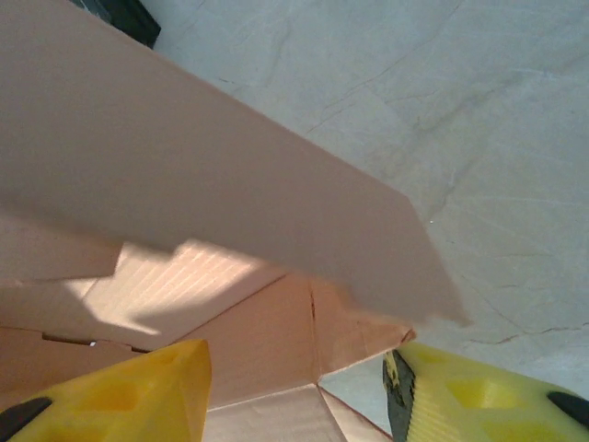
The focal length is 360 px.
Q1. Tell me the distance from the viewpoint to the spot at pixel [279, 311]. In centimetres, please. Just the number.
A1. 13.5

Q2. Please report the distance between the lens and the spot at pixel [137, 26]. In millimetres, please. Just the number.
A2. 294

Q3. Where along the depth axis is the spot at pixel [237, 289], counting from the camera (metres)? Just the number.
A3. 0.150

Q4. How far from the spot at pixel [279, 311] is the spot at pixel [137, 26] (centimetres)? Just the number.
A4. 27.9

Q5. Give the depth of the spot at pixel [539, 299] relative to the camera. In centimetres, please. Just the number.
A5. 18.3

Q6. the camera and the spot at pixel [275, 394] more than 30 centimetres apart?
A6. No.

